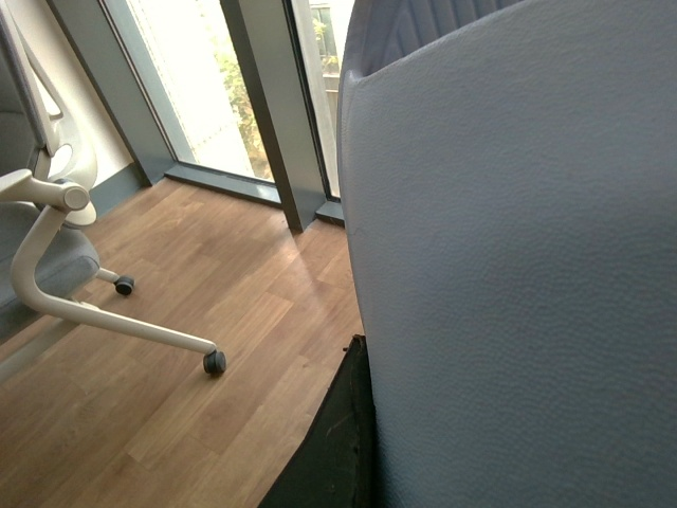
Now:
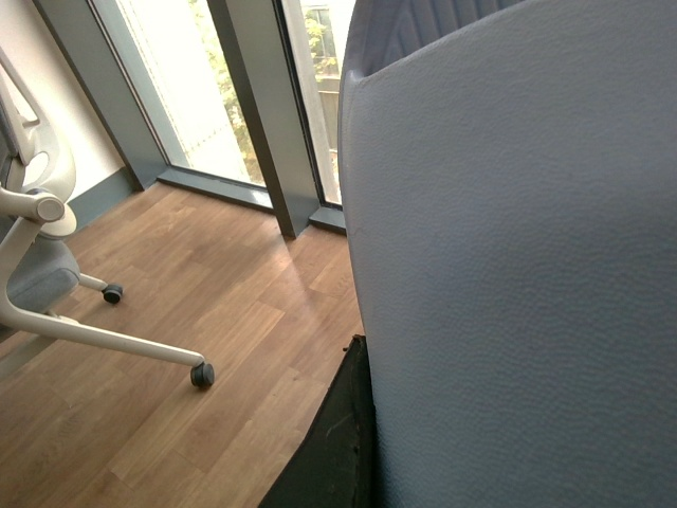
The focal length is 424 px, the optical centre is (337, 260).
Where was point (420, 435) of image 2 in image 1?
on the gripper
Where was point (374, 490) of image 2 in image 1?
on the gripper
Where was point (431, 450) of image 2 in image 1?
on the gripper
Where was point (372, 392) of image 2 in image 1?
on the gripper
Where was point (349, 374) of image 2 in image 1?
on the gripper
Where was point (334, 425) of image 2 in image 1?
on the gripper
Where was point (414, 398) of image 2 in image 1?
on the gripper
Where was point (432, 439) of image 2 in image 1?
on the gripper
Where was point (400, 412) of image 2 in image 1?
on the gripper
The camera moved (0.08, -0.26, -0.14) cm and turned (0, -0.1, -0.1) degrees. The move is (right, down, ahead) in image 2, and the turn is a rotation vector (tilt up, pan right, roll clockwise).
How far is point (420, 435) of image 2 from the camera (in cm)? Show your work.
Same point in image 1: it moves with the camera, so can't triangulate
Estimated depth ~ 6.9 cm
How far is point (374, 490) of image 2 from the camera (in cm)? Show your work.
Same point in image 1: it moves with the camera, so can't triangulate
Estimated depth ~ 7.1 cm
